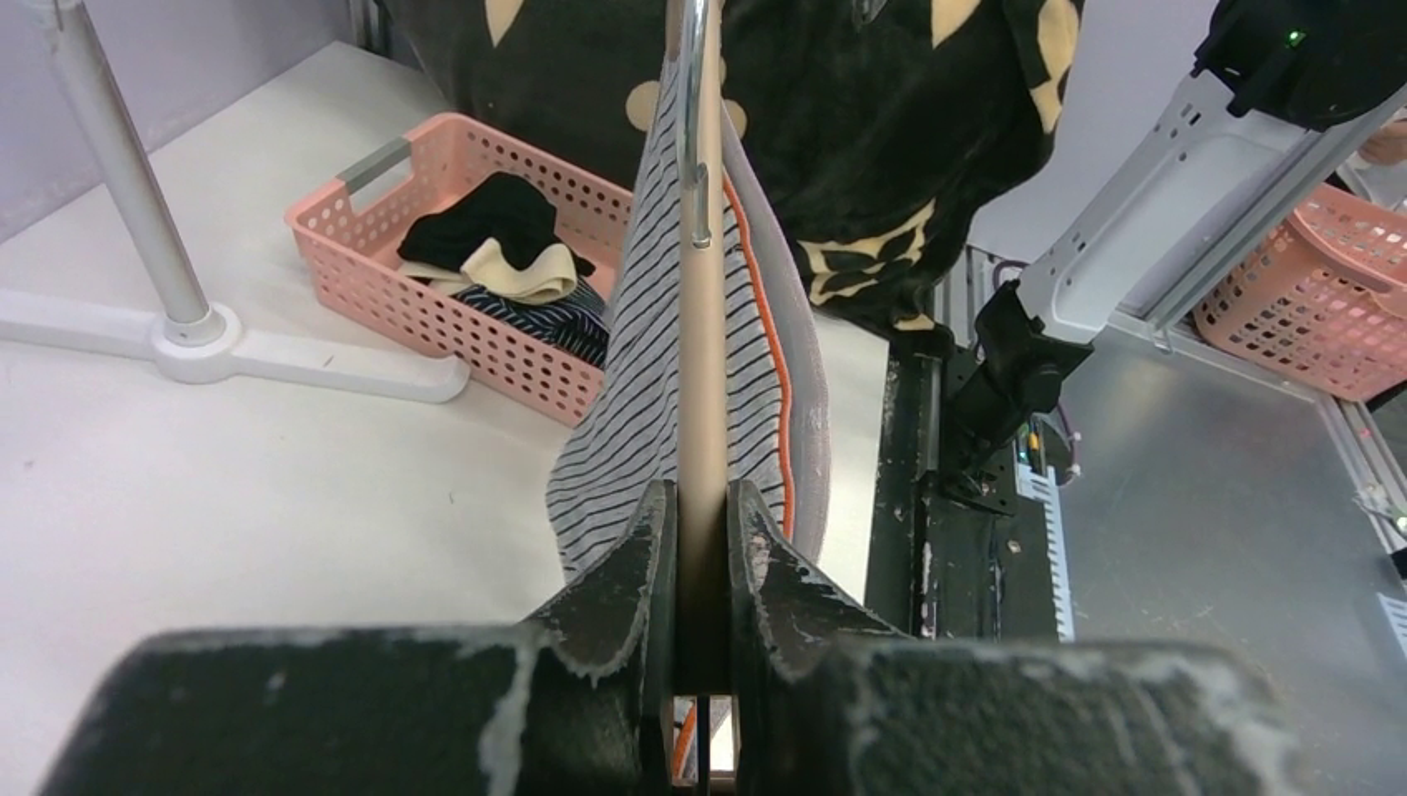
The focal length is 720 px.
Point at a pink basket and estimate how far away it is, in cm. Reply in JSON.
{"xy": [1301, 314], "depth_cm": 81.6}
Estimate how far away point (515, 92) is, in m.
0.64
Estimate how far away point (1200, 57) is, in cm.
44.0
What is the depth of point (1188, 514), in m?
0.69
